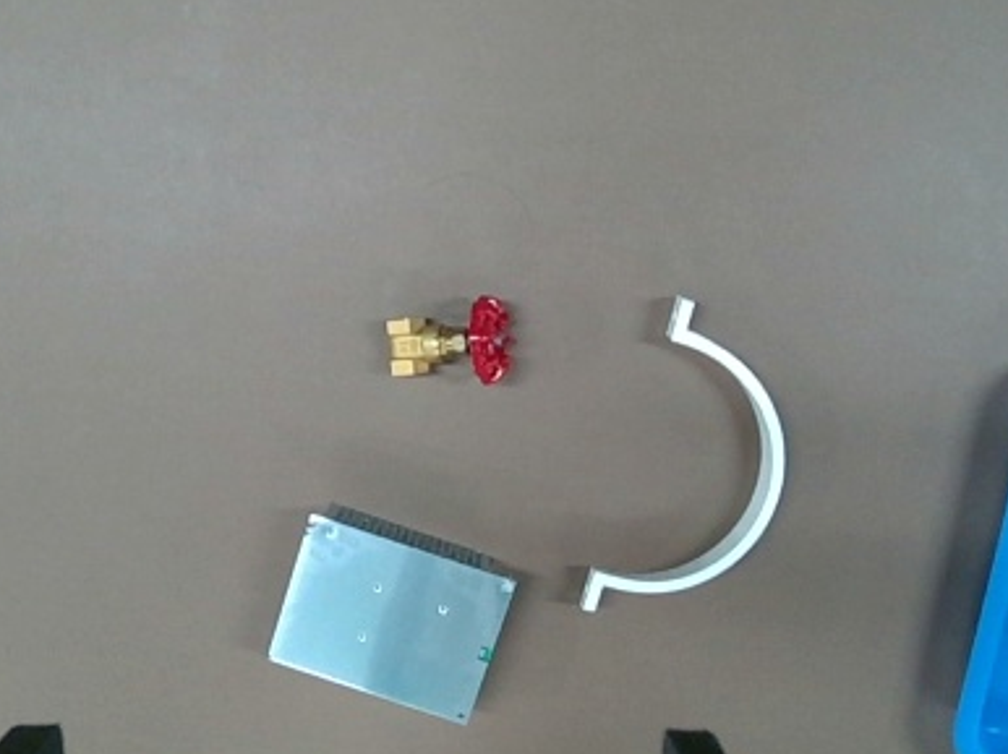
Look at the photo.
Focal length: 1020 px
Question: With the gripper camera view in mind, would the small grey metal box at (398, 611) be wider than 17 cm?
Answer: nope

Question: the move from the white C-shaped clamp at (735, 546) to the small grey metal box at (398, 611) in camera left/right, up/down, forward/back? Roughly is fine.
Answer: 20 cm left / 4 cm down / 1 cm forward

